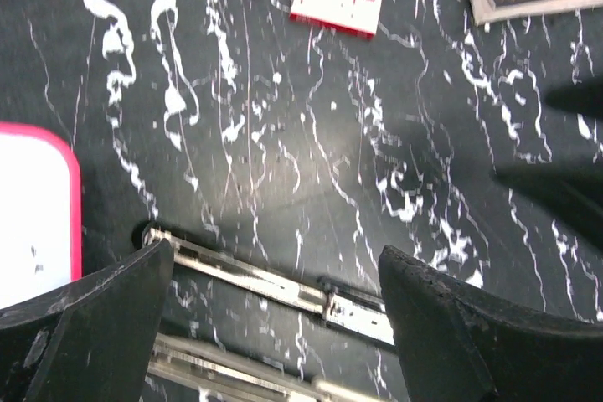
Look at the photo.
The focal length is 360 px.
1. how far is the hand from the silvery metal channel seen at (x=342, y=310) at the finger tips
5.0 inches
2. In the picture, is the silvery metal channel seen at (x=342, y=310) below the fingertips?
yes
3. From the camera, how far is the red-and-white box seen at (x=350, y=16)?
11.0 inches
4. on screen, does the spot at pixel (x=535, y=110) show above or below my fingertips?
above
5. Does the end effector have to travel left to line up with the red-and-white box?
no
